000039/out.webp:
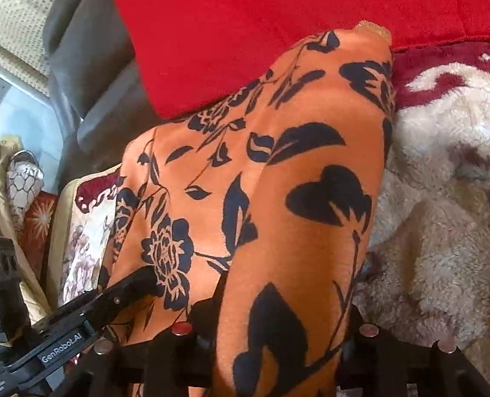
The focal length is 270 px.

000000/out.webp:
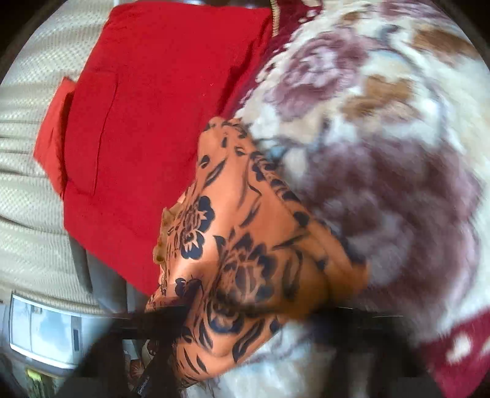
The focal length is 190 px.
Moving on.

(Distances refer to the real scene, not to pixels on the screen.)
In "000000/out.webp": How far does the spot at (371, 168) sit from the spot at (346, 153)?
~0.9 inches.

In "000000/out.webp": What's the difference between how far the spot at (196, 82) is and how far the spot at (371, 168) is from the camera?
~7.3 inches.

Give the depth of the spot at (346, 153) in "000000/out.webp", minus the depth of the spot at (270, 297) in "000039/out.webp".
1.5 inches.

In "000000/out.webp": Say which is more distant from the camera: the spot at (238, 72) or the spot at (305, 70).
The spot at (238, 72).

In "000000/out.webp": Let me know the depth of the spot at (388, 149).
~3.2 inches.

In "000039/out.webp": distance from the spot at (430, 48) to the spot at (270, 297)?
~9.8 inches.

